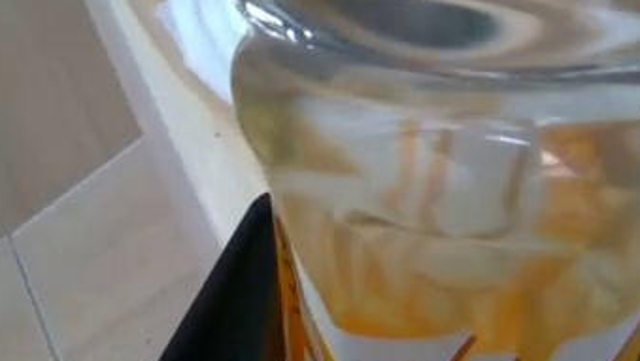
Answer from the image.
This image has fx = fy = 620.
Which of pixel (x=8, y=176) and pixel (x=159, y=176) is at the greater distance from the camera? pixel (x=8, y=176)
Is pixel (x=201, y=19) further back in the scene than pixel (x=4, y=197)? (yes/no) no
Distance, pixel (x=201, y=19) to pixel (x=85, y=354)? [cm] roughly 24.7 centimetres
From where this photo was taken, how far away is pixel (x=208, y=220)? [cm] roughly 38.5 centimetres
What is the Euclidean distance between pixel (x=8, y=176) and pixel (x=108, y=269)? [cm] roughly 77.8 centimetres
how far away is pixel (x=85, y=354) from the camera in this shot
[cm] roughly 41.8 centimetres
